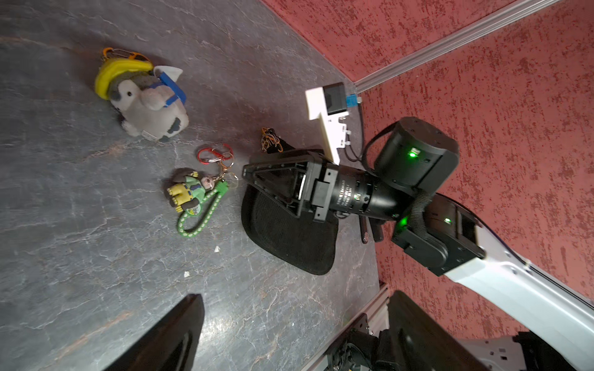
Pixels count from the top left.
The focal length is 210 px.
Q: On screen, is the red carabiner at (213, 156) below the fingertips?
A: No.
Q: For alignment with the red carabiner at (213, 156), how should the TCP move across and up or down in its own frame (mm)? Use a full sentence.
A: It's 125 millimetres left and 21 millimetres down in the gripper's frame.
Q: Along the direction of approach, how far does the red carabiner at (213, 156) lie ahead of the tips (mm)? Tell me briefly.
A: 243 millimetres from the fingertips.
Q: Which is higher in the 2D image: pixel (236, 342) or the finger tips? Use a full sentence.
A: The finger tips are higher in the 2D image.
